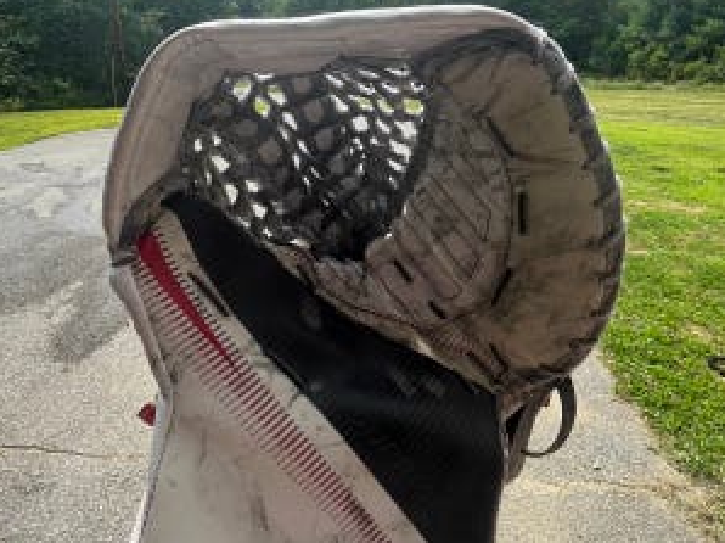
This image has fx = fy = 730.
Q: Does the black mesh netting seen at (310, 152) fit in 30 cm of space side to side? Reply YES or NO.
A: YES.
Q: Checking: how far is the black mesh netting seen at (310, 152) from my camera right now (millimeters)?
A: 530 mm.
